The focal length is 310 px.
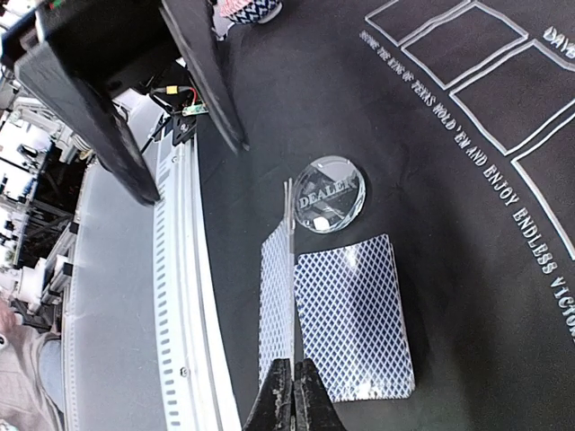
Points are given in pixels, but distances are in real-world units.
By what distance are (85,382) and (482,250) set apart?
582 millimetres

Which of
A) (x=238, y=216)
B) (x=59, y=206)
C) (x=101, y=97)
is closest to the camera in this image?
(x=101, y=97)

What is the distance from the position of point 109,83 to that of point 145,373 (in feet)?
1.02

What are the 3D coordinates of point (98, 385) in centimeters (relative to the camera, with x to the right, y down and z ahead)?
(-29.4, 26.5, 35.7)

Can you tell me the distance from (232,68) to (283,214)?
0.891 feet

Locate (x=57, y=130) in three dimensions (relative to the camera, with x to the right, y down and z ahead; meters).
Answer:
(-0.936, -0.337, 0.964)

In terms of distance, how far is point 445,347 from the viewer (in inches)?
5.80

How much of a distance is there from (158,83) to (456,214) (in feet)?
1.36

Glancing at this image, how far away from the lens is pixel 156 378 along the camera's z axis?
28.0 cm

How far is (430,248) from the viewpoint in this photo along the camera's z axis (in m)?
0.17

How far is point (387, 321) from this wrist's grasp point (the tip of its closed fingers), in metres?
0.08

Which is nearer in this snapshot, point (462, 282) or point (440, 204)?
point (462, 282)

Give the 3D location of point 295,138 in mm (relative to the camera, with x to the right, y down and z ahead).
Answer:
(5, -69, 275)

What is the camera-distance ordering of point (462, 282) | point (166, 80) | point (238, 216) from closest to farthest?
point (462, 282) → point (238, 216) → point (166, 80)

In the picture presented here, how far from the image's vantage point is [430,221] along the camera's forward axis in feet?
0.58

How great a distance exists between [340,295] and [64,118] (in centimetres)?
16.5

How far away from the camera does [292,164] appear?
0.27 meters

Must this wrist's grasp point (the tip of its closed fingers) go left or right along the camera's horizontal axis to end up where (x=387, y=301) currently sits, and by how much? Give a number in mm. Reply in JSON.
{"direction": "right", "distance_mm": 52}

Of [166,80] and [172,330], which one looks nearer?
[172,330]

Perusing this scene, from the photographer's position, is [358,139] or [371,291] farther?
[358,139]

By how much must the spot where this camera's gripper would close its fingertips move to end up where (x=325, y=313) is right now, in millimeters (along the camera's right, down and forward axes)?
(20, 7, 81)

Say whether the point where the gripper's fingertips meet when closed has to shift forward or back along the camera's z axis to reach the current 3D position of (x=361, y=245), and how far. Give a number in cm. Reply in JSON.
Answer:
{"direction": "forward", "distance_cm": 8.4}

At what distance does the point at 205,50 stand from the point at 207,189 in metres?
0.24

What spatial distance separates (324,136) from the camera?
0.26m

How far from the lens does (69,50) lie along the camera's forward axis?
0.294ft

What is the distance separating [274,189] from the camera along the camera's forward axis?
26.7 cm

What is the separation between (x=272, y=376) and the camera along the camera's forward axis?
7.8 cm
